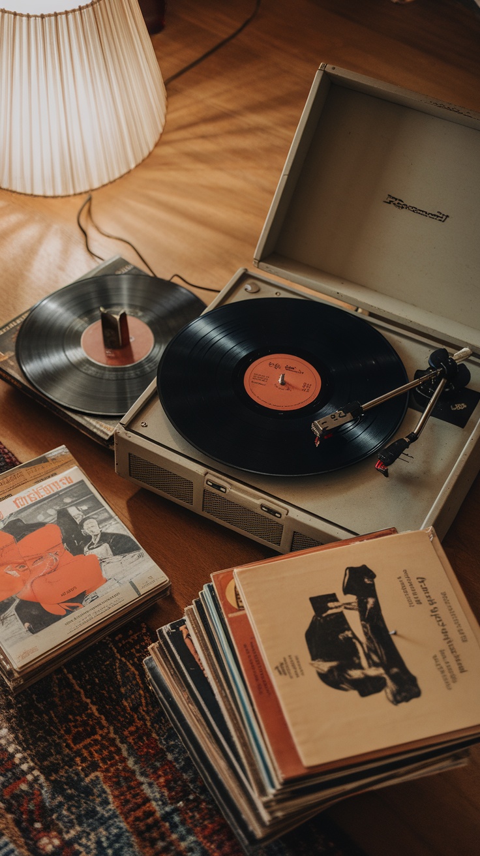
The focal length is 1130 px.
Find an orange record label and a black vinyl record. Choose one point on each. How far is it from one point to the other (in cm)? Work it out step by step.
Orange record label: pixel (282, 382), depth ≈ 138.6 cm
Black vinyl record: pixel (279, 385), depth ≈ 138.6 cm
Offset across the image ≈ 0.5 cm
Depth offset = 138.6 - 138.6 = 0.0 cm
Distance = √(offset across the image² + depth offset²) = √(0.5² + 0.0²) = 0.5 cm
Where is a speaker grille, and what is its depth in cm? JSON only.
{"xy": [241, 518], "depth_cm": 133.7}
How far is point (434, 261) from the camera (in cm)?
146.8
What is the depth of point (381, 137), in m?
1.444
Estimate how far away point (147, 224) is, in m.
1.802
